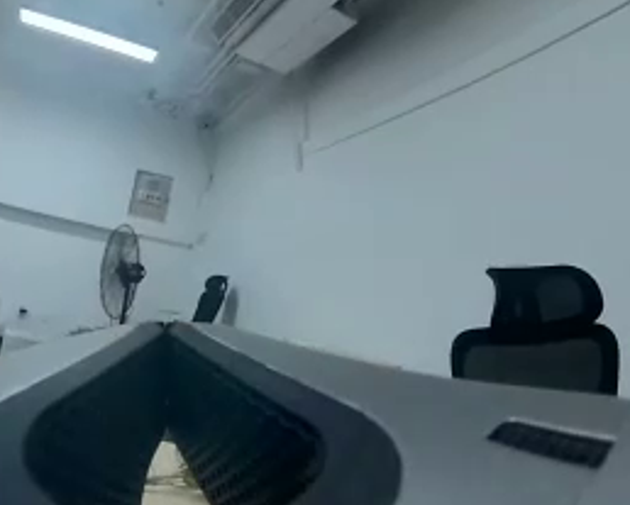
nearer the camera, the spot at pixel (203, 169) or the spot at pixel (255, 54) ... the spot at pixel (255, 54)
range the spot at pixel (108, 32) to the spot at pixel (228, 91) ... 1.81m
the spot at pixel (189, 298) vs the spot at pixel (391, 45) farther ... the spot at pixel (189, 298)
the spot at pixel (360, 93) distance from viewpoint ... 2.60m
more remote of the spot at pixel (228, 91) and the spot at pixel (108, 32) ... the spot at pixel (228, 91)
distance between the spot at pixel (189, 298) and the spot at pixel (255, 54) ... 2.88m
